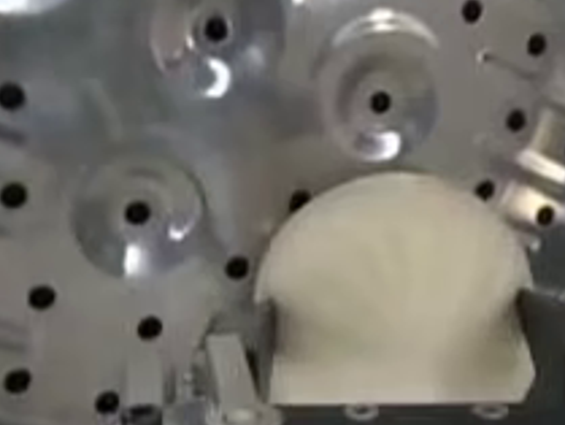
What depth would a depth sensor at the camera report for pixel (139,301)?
roughly 0.257 metres

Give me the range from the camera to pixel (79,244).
roughly 0.251 metres

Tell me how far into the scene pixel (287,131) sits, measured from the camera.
roughly 0.256 metres

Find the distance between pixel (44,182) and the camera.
roughly 0.246 metres

